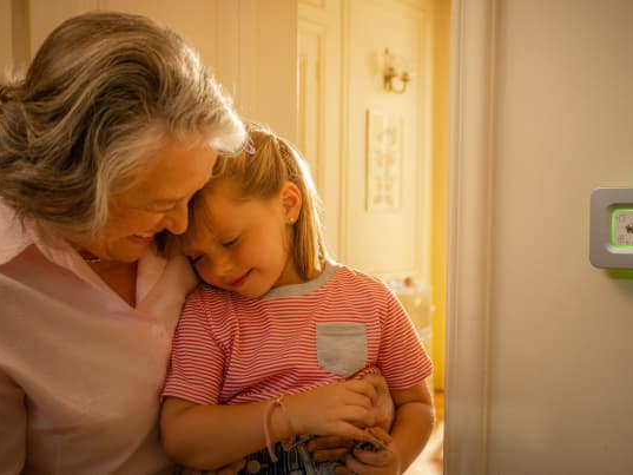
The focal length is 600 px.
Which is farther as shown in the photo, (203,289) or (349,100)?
(349,100)

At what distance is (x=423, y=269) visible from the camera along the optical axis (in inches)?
159

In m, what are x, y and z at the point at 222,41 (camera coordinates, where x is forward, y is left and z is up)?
(1.59, 0.25, 0.51)

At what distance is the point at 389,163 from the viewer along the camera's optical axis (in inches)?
145

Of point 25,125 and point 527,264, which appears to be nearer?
point 25,125

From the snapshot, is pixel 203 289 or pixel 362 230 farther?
pixel 362 230

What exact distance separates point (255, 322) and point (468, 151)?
49cm

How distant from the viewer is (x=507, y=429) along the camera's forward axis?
100 centimetres

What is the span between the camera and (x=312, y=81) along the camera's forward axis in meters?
3.11

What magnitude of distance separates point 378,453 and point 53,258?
0.62m

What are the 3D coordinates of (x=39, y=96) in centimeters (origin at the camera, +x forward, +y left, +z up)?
(82, 37, 19)

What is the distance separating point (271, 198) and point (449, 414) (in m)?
0.50

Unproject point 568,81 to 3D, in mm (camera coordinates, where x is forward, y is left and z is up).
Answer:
(912, -392, 242)

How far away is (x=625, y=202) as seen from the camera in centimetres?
86

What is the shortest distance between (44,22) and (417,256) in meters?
2.99

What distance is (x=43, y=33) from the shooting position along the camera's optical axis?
1.33 meters

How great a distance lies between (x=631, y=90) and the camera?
0.87m

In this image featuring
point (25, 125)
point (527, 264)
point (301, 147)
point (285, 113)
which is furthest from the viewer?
point (301, 147)

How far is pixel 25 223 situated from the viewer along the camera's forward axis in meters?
0.91

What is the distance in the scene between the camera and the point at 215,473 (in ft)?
3.44

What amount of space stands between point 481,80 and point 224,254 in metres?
0.53

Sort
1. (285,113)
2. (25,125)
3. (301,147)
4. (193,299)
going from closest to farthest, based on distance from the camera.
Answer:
(25,125)
(193,299)
(285,113)
(301,147)

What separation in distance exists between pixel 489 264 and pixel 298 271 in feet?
1.23
